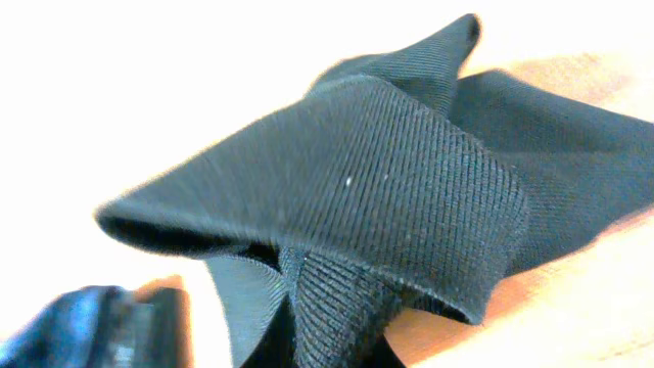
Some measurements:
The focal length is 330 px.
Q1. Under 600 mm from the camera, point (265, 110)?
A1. Yep

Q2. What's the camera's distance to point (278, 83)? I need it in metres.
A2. 0.349 m

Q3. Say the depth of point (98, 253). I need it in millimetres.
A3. 508 mm

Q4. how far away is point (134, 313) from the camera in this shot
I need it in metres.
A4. 0.326 m

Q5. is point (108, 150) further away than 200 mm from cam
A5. Yep

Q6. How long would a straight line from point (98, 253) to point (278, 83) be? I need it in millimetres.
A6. 403 mm

